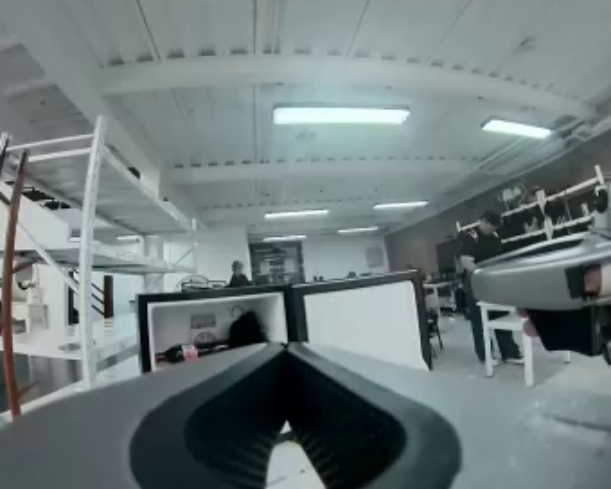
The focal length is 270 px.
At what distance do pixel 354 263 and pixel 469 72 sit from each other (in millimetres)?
3879

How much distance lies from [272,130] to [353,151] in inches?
49.61

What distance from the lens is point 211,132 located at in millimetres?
2620

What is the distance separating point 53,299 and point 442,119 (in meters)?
5.979

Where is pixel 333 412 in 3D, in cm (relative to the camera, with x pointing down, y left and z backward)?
(5.3, -0.9, -8.1)

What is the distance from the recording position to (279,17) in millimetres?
1372

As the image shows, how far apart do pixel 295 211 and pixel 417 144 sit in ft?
7.236

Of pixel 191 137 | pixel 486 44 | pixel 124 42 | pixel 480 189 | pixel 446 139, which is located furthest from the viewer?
pixel 480 189

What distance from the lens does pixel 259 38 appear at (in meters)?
1.528

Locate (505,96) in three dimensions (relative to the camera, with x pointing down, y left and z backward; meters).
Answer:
(-1.394, -2.029, -2.144)

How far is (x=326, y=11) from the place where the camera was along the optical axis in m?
1.370

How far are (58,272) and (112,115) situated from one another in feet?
5.245

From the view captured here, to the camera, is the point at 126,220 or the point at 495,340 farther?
the point at 495,340

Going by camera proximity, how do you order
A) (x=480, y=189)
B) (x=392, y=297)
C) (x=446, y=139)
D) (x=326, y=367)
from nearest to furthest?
(x=326, y=367) → (x=392, y=297) → (x=446, y=139) → (x=480, y=189)

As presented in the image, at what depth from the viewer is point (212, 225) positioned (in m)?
4.808

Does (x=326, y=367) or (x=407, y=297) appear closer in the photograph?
(x=326, y=367)

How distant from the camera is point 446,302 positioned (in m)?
4.740

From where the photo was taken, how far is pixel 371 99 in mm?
2387

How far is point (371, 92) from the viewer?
7.470 ft

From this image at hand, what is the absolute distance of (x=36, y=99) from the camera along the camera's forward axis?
187.3 cm

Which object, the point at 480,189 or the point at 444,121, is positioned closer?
the point at 444,121

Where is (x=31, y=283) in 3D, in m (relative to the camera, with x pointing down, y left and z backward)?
(0.730, 4.086, -2.951)

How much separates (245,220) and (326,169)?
176.5 centimetres
